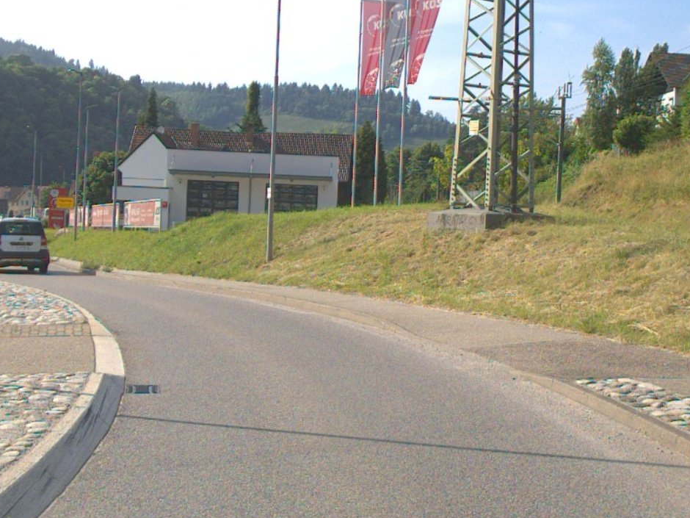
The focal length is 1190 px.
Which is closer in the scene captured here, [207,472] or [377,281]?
[207,472]

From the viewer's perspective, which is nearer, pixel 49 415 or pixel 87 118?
pixel 49 415

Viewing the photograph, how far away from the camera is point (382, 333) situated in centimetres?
1590

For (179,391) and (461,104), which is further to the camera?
(461,104)

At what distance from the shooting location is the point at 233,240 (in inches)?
1323

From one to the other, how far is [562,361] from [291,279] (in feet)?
48.4

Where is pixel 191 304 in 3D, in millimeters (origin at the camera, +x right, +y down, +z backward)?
(-2653, 750, -20648)

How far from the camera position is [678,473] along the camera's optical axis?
7070 mm

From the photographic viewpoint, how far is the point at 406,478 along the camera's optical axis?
6.90 m

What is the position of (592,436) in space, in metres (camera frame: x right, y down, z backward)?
(1.75, 1.19, -8.38)

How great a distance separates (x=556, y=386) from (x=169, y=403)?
3.62 m

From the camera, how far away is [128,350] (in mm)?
13402

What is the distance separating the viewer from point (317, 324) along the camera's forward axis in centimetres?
1731

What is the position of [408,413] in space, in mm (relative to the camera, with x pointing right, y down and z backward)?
(496, 1140, -9238)

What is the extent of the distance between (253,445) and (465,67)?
18.8 metres

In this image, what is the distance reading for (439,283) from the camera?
21852 millimetres

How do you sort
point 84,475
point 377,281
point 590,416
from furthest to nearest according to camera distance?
point 377,281 > point 590,416 > point 84,475

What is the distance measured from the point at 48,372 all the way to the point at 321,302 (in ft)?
35.7

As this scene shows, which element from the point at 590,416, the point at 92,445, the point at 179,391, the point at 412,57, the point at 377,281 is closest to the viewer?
the point at 92,445

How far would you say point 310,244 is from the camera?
29639mm

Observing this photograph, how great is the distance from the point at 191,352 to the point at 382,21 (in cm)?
2614

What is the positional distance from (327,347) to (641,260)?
21.0 ft

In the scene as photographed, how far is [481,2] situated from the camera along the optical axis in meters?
25.3
